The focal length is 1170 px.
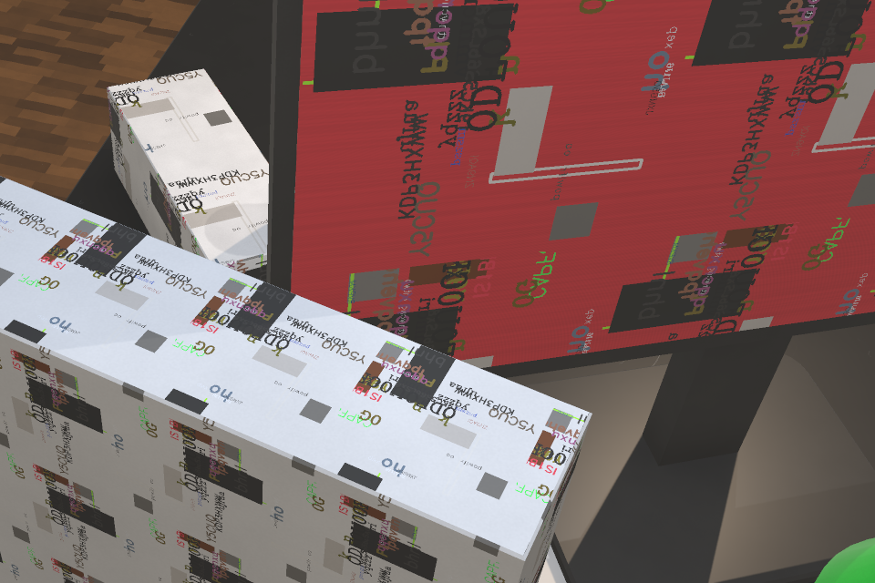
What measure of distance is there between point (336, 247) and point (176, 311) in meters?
0.17

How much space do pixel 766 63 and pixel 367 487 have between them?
0.29m

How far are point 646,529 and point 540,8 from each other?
0.35 m

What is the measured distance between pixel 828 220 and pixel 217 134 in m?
0.41

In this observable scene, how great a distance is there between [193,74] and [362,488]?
1.990ft

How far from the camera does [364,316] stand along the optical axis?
20.80 inches

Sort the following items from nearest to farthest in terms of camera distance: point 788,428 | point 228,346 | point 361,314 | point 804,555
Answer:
point 228,346
point 361,314
point 804,555
point 788,428

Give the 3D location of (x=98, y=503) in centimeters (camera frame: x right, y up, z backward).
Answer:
(-10.2, -6.4, -35.3)

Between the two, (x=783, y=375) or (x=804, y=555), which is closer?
(x=804, y=555)

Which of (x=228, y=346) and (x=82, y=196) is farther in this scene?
(x=82, y=196)

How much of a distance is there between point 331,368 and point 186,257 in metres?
0.06

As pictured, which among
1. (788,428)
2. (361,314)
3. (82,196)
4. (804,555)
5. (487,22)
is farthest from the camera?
(82,196)

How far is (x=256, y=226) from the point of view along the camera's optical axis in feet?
2.40

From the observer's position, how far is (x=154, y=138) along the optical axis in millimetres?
783

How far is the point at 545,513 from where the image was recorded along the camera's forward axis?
0.966 ft

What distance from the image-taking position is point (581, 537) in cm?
66.7

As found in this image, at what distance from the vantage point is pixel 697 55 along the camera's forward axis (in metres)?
0.48

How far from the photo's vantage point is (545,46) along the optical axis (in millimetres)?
452

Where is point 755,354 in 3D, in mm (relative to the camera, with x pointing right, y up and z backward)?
(179, -36, -658)

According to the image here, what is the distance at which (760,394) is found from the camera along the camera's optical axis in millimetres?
688

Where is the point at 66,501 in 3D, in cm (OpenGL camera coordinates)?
(-11.5, -6.5, -36.1)

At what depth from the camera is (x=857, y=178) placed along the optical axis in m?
0.56
